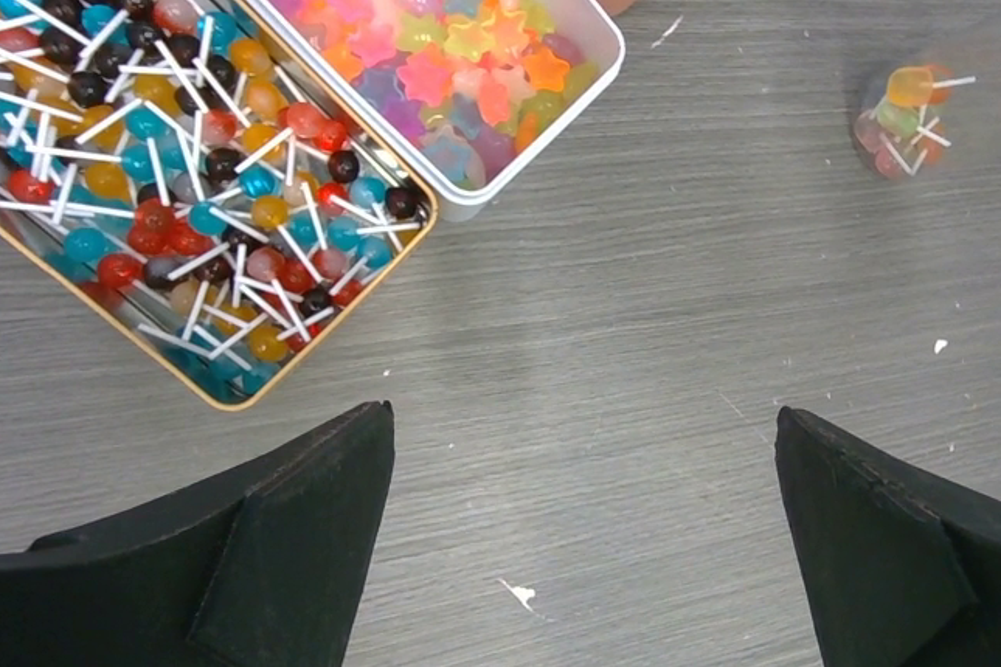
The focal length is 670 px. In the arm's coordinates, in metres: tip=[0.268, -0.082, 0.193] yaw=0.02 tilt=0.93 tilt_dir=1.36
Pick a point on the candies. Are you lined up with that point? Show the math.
Candies: pixel (169, 162)
Going straight down, the gripper lands at: (478, 382)
Gap right in the image ≈ -0.127 m
Gap up in the image ≈ 0.091 m
Image right, in the arm's axes = (cos(yaw), sin(yaw)) = (cos(0.02), sin(0.02)) = (1.000, 0.020)
Image up, in the arm's axes = (-sin(yaw), cos(yaw)) = (-0.020, 1.000)
Move = gap right × image right + gap up × image up = -0.127 × (1.000, 0.020) + 0.091 × (-0.020, 1.000) = (-0.129, 0.088) m
New position = tip + move = (0.268, -0.082) + (-0.129, 0.088) = (0.139, 0.006) m
Distance to move = √((-0.129)² + 0.088²) = 0.156 m
Lined up (within 0.02 m)? 0.156 ≥ 0.02, so no
